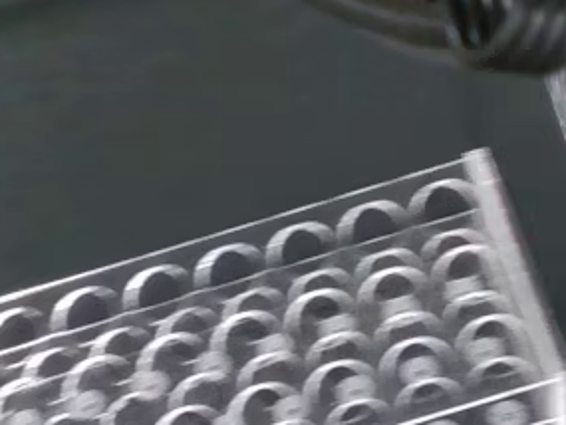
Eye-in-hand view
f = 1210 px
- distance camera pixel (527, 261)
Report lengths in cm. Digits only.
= 44.4
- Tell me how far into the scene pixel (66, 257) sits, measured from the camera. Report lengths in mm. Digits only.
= 487
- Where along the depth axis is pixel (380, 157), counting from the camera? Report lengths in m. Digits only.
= 0.478
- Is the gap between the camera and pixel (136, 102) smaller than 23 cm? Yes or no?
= No
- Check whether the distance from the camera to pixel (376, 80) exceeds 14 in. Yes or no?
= Yes
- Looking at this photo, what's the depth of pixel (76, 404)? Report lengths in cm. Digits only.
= 45.1
